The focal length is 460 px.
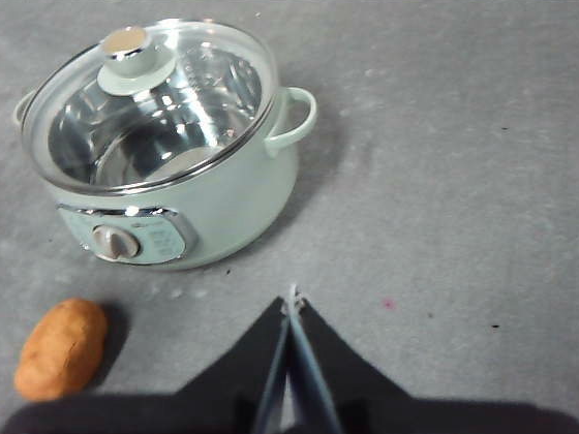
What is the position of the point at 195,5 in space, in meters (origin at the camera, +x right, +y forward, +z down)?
(-0.158, 0.794, -0.358)

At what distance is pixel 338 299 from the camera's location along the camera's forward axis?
16.84 inches

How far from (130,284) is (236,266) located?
0.355 feet

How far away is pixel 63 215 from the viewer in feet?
1.357

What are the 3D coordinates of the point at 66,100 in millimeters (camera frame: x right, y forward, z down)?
(-223, 473, -117)

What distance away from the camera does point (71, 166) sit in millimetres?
454

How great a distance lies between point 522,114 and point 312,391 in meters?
0.532

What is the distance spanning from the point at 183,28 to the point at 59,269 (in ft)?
0.925

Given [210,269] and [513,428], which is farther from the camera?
[210,269]

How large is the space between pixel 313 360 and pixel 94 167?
0.460 m

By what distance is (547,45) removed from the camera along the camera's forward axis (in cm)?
59.6

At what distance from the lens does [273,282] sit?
448mm

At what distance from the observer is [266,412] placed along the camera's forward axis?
0.089m

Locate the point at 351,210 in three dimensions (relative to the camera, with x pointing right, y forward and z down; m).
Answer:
(0.065, 0.487, -0.007)

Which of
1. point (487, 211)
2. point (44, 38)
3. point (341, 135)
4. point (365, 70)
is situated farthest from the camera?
point (44, 38)

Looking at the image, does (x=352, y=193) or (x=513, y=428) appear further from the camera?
(x=352, y=193)

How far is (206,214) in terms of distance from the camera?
15.55 inches

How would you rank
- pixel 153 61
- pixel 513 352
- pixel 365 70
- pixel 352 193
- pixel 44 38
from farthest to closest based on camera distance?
pixel 44 38 → pixel 365 70 → pixel 352 193 → pixel 153 61 → pixel 513 352

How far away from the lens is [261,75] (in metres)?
0.443

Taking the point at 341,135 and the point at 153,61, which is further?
the point at 341,135

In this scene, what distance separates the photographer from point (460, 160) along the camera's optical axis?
504 mm

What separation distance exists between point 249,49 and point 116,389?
33.7 centimetres

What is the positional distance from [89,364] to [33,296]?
0.420 feet
